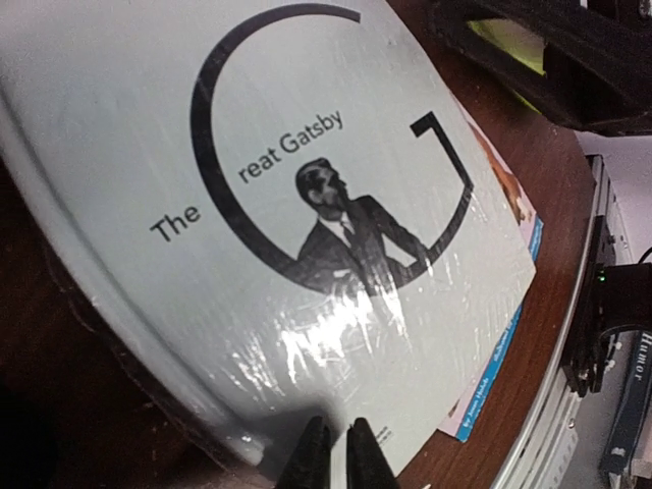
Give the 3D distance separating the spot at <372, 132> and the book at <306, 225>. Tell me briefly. That's roughly 4.3 centimetres.
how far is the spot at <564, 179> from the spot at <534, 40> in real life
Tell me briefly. That's roughly 14.8 centimetres.
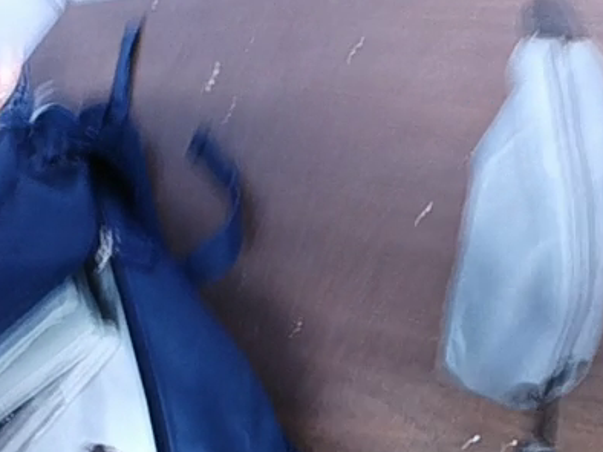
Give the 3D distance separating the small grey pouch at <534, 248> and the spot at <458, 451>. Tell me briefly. That's roughly 12.6 centimetres.
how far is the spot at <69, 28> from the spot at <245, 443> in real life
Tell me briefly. That's roughly 63.2 centimetres.
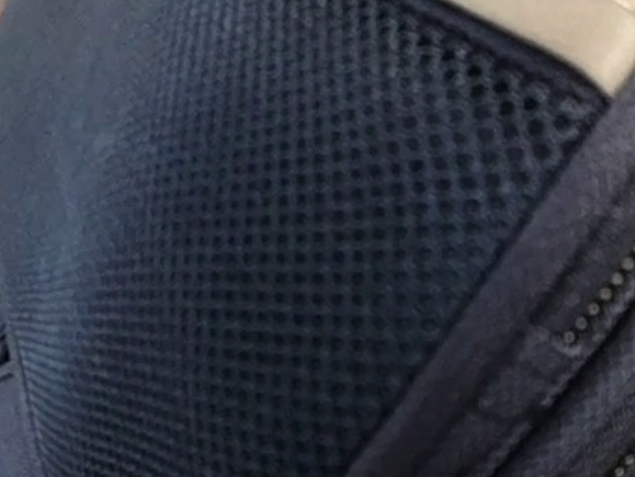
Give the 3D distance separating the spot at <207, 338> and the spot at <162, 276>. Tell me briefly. That's roughly 1.3 centimetres.
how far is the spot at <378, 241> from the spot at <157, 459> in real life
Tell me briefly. That's roughly 4.5 centimetres.
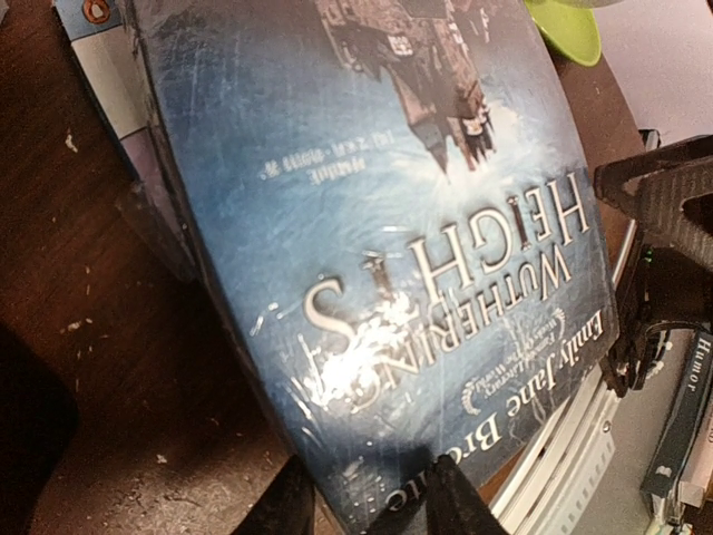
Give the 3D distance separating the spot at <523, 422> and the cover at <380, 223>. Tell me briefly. That's roughly 8.3 centimetres.
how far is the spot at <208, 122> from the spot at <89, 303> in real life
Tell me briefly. That's roughly 6.7 centimetres.
